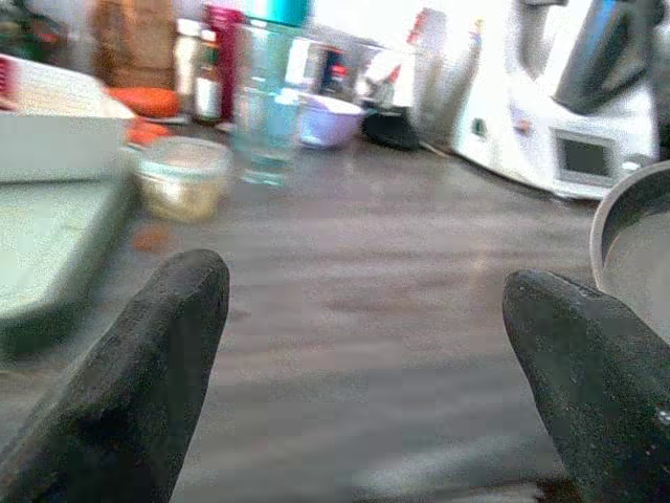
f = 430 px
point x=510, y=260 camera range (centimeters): 36.9
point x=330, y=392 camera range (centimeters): 20.1
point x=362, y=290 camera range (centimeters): 28.4
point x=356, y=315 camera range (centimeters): 25.9
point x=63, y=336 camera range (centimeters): 19.0
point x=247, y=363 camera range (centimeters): 20.7
